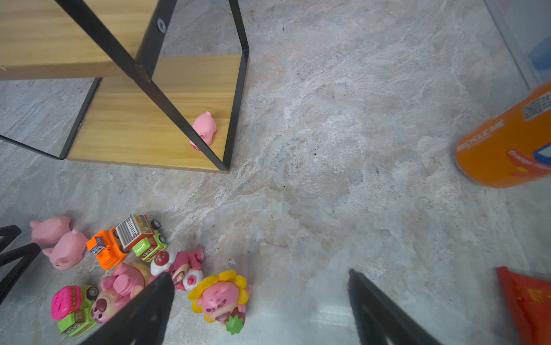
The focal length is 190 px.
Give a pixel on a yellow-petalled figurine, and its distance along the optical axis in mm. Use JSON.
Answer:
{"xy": [220, 296], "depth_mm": 176}

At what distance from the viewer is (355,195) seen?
0.772 ft

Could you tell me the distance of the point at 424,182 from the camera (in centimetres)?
22.7

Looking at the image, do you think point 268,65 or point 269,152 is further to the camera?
point 268,65

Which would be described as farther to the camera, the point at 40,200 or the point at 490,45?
the point at 40,200

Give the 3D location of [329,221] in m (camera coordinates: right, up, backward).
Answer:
(0.081, -0.055, -0.231)

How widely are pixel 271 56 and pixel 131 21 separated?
9.70 inches

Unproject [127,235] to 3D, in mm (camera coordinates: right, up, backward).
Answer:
(-157, -69, -228)

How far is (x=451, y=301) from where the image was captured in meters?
0.19

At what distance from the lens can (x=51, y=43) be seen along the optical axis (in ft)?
0.43

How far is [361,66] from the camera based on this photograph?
0.963 ft

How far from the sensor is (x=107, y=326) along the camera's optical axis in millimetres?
63

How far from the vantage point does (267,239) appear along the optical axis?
9.28 inches

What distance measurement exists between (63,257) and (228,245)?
0.700 ft

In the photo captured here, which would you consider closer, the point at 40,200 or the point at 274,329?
the point at 274,329

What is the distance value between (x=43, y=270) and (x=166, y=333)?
0.21 meters

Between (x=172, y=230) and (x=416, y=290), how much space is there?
28.7 cm

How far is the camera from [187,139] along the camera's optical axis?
288mm
